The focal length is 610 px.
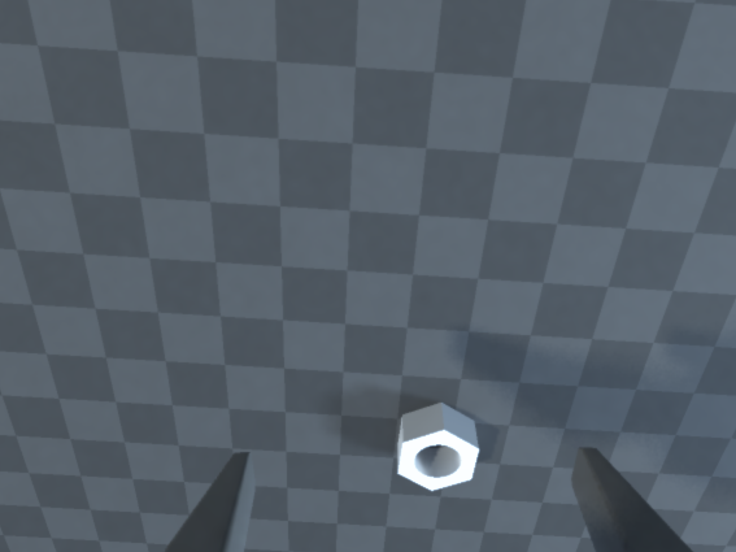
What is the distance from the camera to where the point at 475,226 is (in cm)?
17.7

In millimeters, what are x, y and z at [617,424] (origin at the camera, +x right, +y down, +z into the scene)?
(88, 52, 215)

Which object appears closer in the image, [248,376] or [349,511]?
[248,376]

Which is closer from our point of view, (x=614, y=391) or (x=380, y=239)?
(x=380, y=239)

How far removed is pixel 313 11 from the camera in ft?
0.49

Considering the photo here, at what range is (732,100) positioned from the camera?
0.16m

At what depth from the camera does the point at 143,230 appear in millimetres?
182

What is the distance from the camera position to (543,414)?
0.21m

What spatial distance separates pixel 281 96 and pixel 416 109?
3.5cm

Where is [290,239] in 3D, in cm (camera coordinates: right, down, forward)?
(-2.3, -1.1, 18.2)

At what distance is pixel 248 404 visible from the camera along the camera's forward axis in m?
0.22

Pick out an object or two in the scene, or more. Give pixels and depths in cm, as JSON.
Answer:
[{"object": "nut", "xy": [436, 460], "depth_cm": 21.9}]

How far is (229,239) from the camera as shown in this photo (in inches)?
7.18

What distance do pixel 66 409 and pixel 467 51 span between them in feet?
0.59

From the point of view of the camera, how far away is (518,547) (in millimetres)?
253

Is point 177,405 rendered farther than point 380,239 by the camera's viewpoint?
Yes

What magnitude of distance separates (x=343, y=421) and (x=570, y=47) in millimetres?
141
